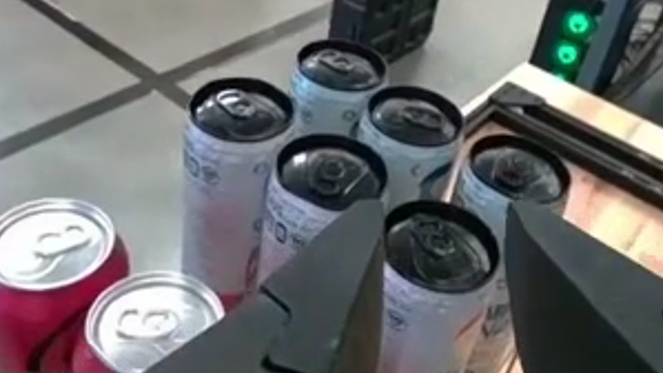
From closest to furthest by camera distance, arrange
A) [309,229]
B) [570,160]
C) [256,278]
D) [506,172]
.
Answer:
[309,229], [506,172], [256,278], [570,160]

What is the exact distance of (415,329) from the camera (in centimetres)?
30.4

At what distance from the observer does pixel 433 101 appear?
0.398 metres

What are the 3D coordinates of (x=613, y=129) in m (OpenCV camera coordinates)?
(0.382, -0.076, 0.943)

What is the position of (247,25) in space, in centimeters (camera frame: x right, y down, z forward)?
(-31.9, -61.8, 273.6)

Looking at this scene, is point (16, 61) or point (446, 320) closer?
point (446, 320)

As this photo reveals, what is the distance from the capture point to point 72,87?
229.4cm

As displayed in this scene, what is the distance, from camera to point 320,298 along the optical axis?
2.92 inches

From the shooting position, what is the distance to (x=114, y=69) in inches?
94.46

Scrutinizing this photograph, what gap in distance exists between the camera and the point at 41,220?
336mm

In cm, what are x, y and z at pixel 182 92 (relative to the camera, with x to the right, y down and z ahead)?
(-48.0, -31.1, 236.3)

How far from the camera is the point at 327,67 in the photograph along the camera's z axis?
41.1 cm

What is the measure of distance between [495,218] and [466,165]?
3.1 cm

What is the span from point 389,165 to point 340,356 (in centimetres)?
30.5

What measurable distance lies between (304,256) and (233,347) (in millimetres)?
22

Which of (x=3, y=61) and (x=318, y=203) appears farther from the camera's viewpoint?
(x=3, y=61)

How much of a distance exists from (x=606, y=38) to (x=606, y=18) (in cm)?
6.1

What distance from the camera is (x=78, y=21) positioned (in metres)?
2.595

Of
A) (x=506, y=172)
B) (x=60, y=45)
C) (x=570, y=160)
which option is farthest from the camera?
(x=60, y=45)

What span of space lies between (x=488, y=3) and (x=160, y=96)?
5.335 ft

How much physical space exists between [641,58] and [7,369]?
2.575 metres

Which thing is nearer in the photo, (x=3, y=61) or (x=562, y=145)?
(x=562, y=145)

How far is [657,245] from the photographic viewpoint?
2.603 feet
